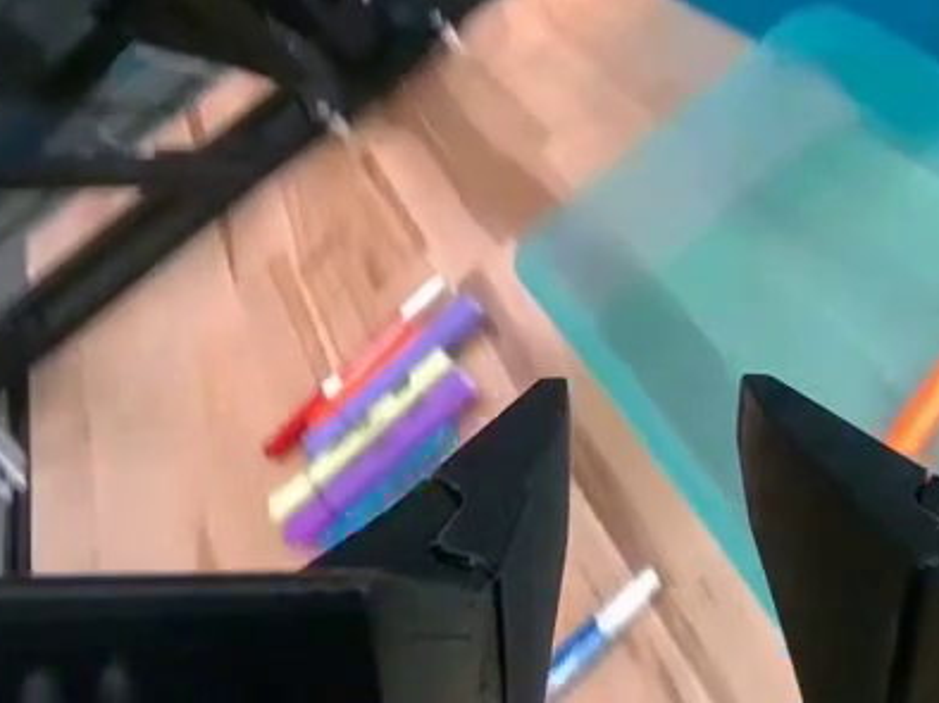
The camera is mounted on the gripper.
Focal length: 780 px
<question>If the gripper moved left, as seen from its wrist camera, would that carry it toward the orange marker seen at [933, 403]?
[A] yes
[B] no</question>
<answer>B</answer>
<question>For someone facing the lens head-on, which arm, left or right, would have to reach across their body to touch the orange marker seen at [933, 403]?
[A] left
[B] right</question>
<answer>B</answer>
